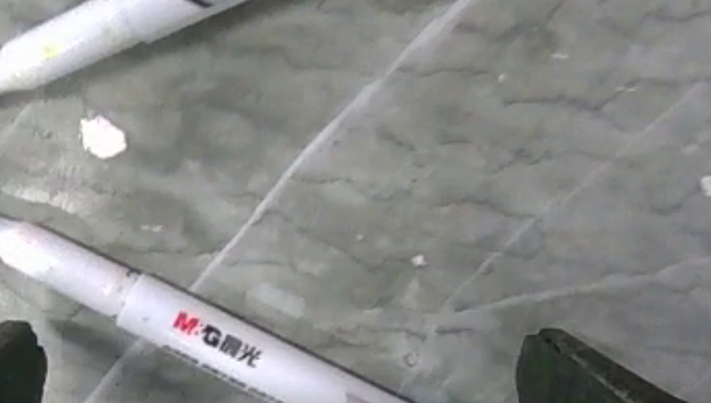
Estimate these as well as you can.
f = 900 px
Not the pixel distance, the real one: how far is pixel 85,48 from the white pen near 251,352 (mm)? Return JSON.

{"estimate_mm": 58}

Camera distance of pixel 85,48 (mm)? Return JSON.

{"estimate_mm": 132}

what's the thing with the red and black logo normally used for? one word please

writing

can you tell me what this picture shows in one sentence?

two white pens or markers lie on a grey-green, marble-looking surface with pale streaks, with dark gripper fingers poking in at the bottom corners.

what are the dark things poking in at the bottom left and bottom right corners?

the gripper's fingers

